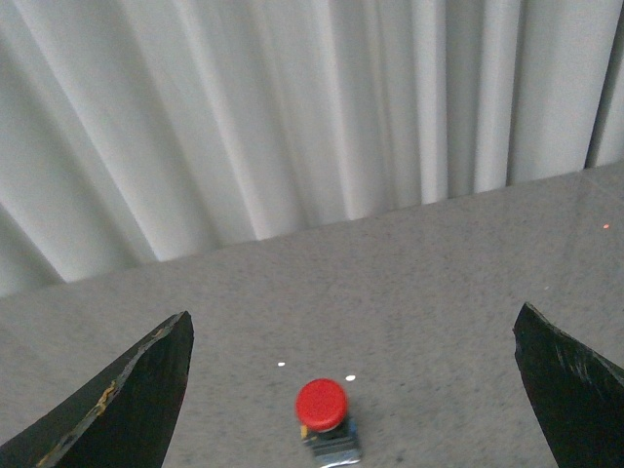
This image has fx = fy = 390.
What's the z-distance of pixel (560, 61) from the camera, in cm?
50 cm
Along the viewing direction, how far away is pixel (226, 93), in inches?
19 in
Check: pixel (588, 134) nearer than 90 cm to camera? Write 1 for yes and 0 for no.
1
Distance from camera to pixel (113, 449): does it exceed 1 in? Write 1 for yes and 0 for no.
1
